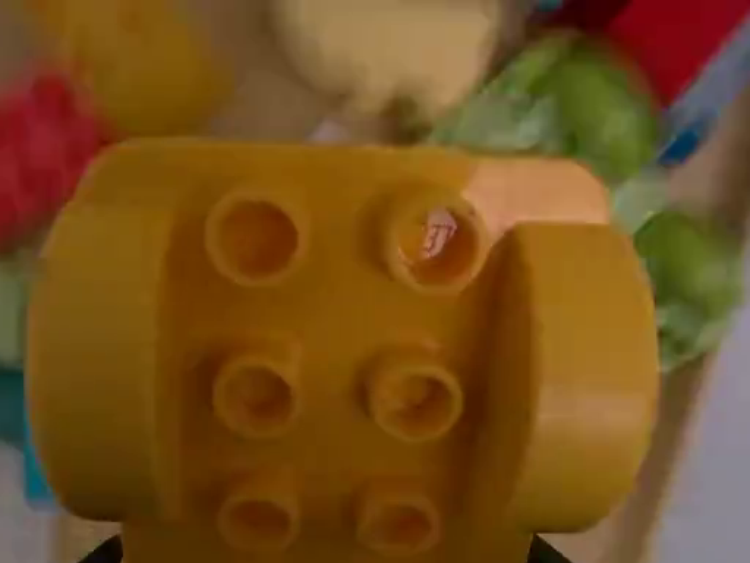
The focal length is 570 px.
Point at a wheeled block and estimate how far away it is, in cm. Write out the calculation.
Position in the image: (333, 345)
Edges: (34, 421), (654, 421)
Size in pixels = 654 - 34 = 620 px
Actual size ~ 5.7 cm
Depth = focal length * actual size / size in pixels = 570 * 5.7 / 620 = 5.2 cm
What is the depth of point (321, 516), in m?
0.064
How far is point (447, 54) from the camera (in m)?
0.133
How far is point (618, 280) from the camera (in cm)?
5.2
